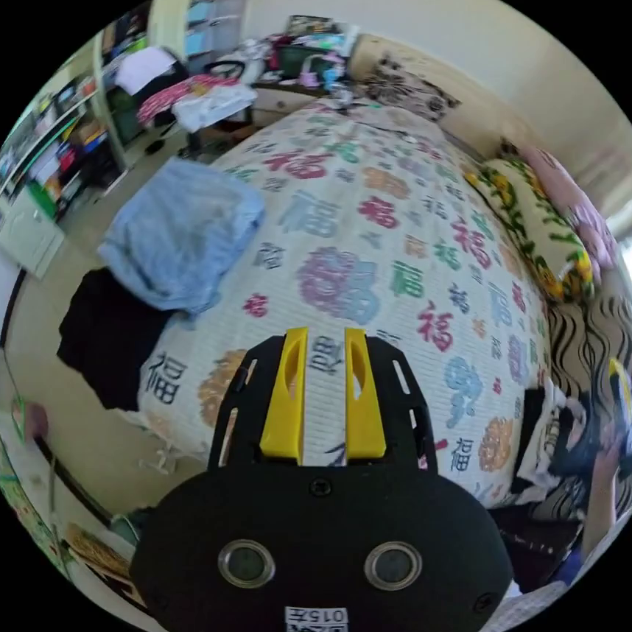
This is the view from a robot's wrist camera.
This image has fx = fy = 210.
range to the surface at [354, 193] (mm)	553
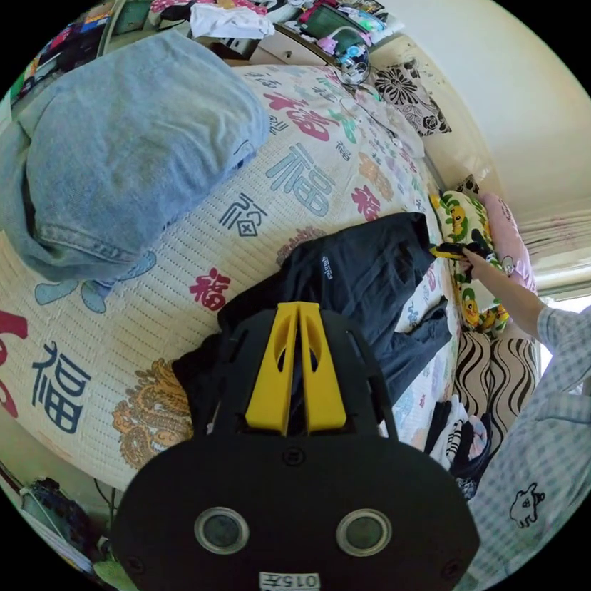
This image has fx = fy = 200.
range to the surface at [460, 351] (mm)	907
